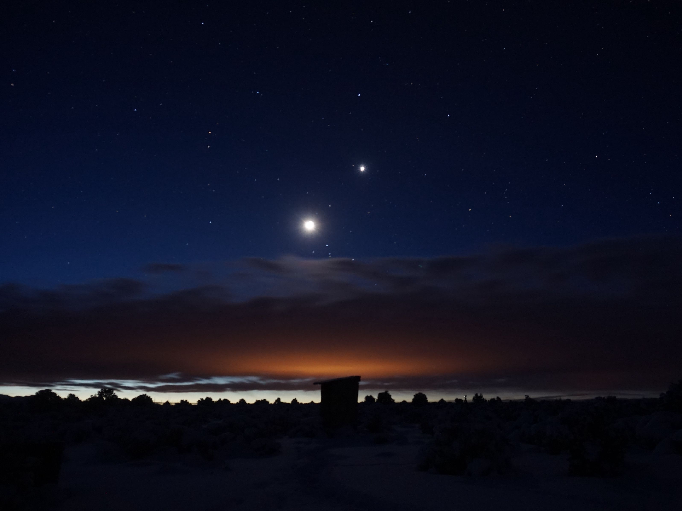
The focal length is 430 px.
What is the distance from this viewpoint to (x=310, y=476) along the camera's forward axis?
37.1ft

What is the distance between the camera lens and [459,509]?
707 cm

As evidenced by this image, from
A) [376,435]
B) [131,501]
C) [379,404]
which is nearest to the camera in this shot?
[131,501]

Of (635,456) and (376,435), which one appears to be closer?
(635,456)

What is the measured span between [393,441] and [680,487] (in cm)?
1227

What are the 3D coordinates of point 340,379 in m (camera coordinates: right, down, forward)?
(0.03, 6.70, 22.79)

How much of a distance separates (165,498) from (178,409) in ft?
117

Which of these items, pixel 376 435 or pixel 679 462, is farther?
pixel 376 435

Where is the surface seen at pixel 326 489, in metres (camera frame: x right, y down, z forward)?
(-0.31, 5.22, 9.52)

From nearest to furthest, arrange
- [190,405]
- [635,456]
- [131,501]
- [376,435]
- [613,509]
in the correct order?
[613,509] < [131,501] < [635,456] < [376,435] < [190,405]

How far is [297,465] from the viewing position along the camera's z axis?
13.1m

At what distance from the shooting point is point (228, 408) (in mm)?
45681

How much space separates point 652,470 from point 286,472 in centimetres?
888

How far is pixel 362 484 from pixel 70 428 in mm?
16192

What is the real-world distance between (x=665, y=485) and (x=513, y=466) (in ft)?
10.6

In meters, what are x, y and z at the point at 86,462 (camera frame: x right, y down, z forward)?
(-7.90, 6.52, 13.85)

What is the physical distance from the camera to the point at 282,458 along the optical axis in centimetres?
1469

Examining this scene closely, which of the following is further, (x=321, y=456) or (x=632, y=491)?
(x=321, y=456)

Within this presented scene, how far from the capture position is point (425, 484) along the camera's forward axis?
9222 mm

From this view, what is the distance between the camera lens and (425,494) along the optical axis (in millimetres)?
8288

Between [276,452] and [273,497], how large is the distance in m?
7.37

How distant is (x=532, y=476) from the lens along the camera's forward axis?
942cm

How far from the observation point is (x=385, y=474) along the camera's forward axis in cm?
1080
